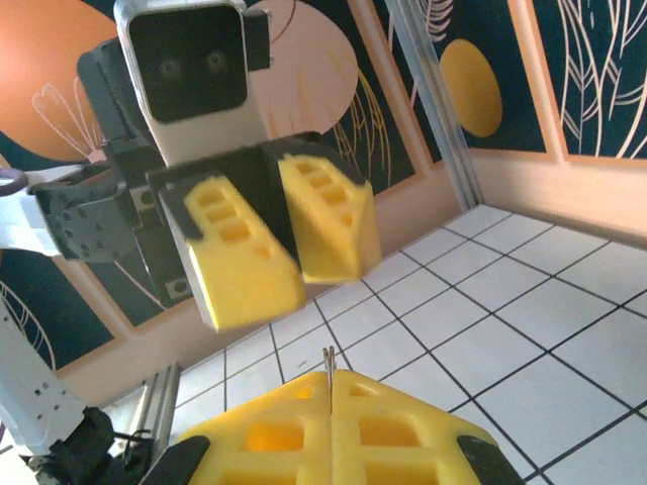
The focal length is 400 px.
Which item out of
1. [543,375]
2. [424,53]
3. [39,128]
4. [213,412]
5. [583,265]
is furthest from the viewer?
[424,53]

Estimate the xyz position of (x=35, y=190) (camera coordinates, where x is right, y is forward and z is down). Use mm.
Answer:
(-197, 271, -39)

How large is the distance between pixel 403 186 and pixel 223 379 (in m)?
0.521

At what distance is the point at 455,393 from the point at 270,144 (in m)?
0.380

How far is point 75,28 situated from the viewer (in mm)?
639

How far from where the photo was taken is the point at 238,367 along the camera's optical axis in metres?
0.708

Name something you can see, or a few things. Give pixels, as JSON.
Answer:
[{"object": "thin ring", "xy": [328, 360]}]

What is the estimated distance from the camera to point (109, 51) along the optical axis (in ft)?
0.697

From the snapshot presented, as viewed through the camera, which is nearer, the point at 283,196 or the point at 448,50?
the point at 283,196

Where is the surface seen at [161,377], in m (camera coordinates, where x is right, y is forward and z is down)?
(-0.327, 0.803, 0.264)

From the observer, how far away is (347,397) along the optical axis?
0.077m

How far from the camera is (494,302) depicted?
54.8cm

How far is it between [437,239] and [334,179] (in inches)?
26.00

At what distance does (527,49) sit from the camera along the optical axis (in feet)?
1.804

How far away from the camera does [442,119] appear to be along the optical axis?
805 millimetres

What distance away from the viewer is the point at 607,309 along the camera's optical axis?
45.1 centimetres

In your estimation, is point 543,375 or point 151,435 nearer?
point 543,375

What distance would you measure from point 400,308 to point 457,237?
208 millimetres
